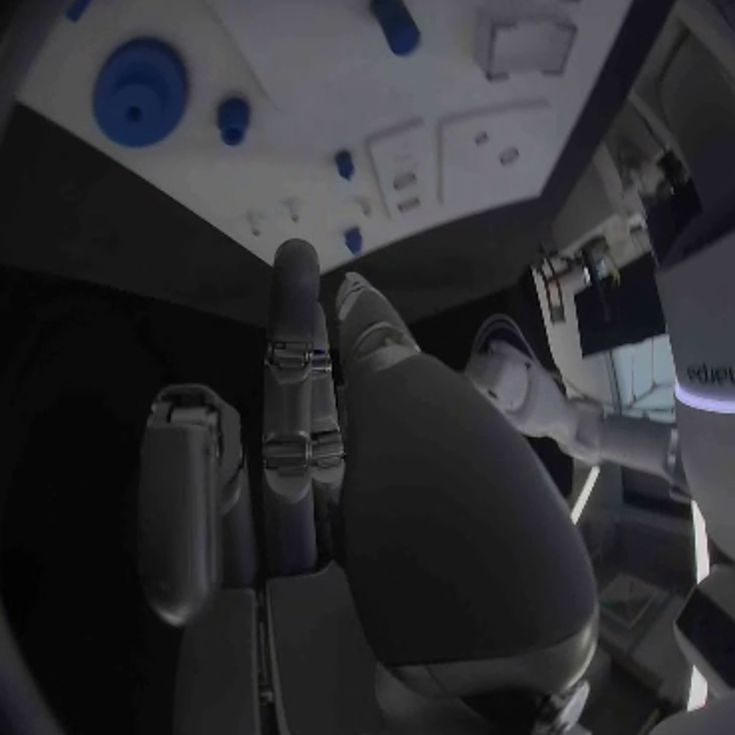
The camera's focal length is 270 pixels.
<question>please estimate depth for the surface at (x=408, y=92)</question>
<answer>about 0.164 meters</answer>
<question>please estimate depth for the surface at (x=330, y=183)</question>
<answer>about 0.239 meters</answer>
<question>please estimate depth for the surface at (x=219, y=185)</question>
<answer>about 0.194 meters</answer>
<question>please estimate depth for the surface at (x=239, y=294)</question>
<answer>about 0.371 meters</answer>
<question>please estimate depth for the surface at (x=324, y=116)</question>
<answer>about 0.171 meters</answer>
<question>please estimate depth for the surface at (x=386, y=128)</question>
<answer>about 0.192 meters</answer>
